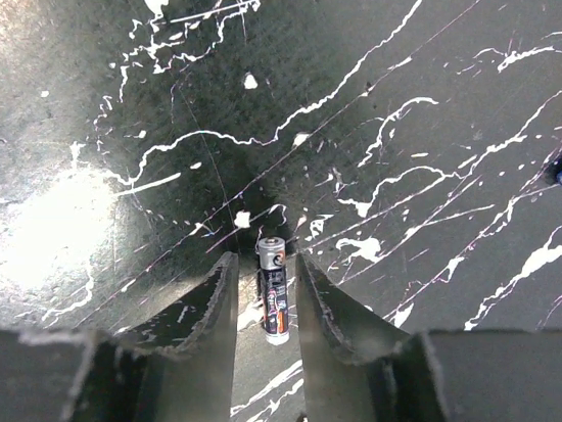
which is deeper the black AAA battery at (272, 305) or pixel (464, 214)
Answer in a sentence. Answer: Pixel (464, 214) sits farther back.
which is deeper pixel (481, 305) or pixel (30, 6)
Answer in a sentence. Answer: Pixel (481, 305) sits farther back.
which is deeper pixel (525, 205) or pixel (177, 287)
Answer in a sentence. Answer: Pixel (525, 205) sits farther back.
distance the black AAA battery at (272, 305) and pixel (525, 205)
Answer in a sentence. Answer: My estimate is 0.129 m.
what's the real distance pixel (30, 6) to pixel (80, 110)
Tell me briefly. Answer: Straight line: 0.031 m.
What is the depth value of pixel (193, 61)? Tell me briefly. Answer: Maybe 0.128 m.
